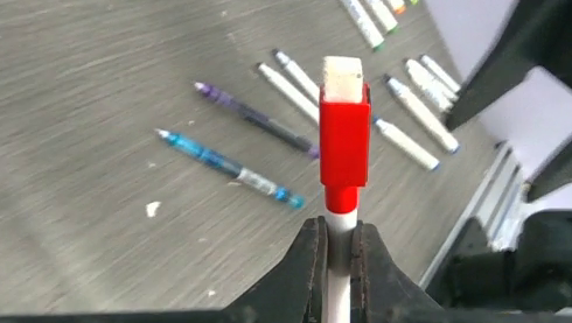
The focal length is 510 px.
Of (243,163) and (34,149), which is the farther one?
(243,163)

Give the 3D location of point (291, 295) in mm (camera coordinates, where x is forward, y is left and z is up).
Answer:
(89, -1, -24)

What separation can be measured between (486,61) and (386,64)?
13.36 inches

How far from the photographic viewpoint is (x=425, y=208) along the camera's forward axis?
1.697 ft

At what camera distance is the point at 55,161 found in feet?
0.918

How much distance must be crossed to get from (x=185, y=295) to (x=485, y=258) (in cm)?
30.8

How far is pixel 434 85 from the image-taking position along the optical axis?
0.609m

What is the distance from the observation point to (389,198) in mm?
478

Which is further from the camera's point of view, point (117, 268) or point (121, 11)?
point (121, 11)

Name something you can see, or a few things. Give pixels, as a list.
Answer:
- pen (340, 289)

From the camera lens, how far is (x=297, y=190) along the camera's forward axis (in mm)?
397

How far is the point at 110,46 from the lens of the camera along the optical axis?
12.73 inches

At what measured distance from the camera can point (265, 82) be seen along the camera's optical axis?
40.9cm

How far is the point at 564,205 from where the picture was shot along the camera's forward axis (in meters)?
0.717

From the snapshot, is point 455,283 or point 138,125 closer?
point 138,125

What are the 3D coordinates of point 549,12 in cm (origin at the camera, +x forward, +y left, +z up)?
(20.9, -11.5, 6.5)

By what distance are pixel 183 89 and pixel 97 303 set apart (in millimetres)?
149

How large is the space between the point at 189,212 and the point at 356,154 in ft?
0.725
